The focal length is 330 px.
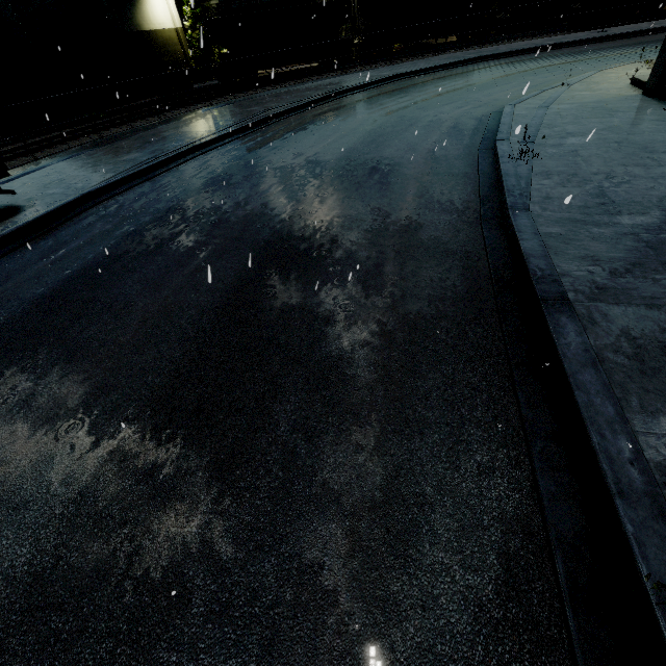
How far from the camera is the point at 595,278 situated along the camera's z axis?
4.19 meters

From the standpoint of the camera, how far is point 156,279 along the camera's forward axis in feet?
20.1

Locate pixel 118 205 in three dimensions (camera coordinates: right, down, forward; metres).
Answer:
(-6.19, -3.67, 9.59)

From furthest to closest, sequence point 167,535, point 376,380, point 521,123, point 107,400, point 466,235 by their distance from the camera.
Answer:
1. point 521,123
2. point 466,235
3. point 107,400
4. point 376,380
5. point 167,535

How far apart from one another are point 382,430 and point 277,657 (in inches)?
71.9

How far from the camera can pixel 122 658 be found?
2283 millimetres

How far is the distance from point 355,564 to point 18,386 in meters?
4.88

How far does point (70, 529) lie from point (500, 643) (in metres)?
3.52

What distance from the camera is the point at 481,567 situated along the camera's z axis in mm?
2402

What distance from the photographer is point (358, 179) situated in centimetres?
866

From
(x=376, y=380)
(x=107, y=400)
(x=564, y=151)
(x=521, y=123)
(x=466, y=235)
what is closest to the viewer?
(x=376, y=380)

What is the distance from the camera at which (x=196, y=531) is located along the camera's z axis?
2.83m

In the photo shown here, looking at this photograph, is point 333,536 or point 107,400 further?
point 107,400

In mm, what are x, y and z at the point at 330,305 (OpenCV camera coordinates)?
(-38, -405, 4895)

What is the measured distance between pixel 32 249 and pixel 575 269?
11024 mm

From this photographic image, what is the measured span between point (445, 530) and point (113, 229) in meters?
9.40

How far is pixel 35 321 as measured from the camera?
5586 millimetres

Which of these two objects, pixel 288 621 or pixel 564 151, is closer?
pixel 288 621

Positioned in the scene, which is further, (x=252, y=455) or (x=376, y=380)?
(x=376, y=380)

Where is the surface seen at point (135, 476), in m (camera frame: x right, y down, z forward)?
(-1.94, 1.41, 3.27)

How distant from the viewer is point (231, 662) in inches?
86.6

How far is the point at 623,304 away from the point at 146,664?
5464 millimetres

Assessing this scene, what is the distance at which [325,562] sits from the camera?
254cm
